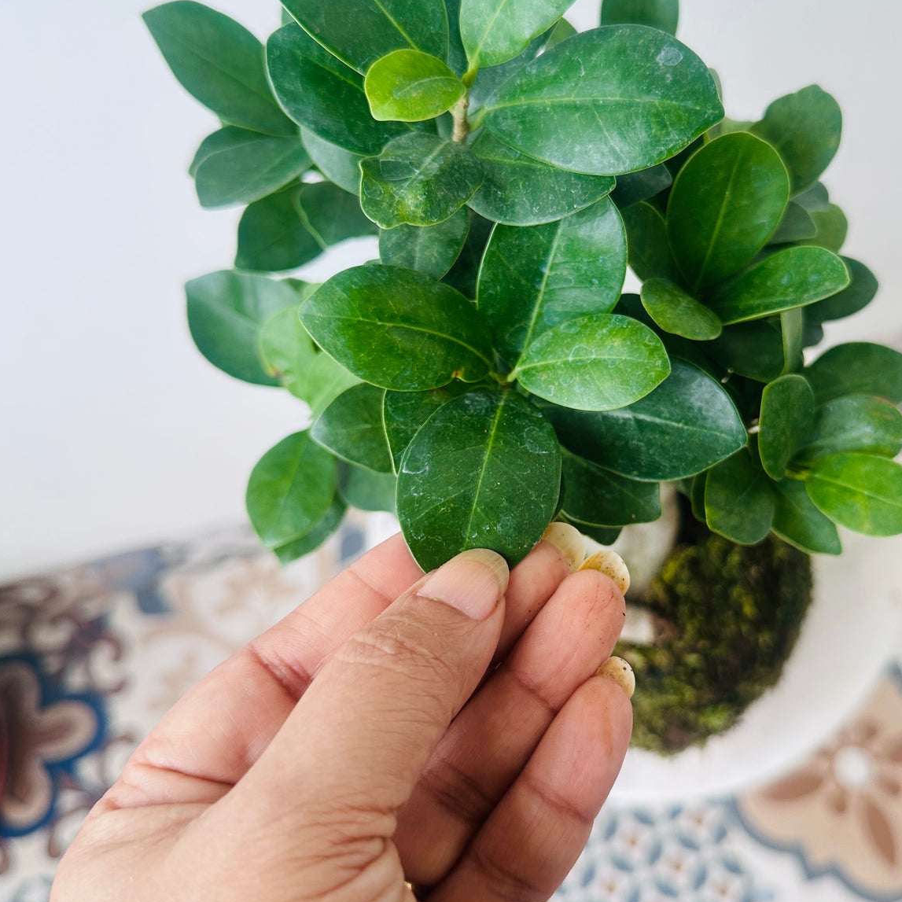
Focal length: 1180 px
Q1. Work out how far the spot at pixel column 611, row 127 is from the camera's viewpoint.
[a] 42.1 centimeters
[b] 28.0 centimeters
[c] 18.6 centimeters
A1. [b] 28.0 centimeters

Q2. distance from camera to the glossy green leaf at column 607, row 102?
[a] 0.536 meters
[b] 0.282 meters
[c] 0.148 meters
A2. [b] 0.282 meters

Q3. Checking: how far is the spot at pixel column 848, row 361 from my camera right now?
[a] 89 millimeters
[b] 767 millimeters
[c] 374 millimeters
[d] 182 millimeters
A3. [c] 374 millimeters

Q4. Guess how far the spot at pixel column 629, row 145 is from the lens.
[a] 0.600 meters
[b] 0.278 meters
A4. [b] 0.278 meters

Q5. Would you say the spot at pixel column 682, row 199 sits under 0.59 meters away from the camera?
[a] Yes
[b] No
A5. [a] Yes

